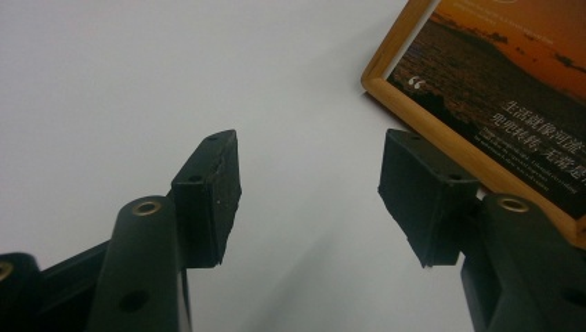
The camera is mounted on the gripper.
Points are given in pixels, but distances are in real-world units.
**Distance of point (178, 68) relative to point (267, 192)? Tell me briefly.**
roughly 14.2 cm

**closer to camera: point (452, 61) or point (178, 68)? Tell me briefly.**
Point (452, 61) is closest.

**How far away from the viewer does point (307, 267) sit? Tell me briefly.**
Estimated at 14.7 cm.

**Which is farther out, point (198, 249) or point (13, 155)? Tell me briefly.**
Point (13, 155), it's more distant.

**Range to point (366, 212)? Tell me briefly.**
17.3 cm from the camera.

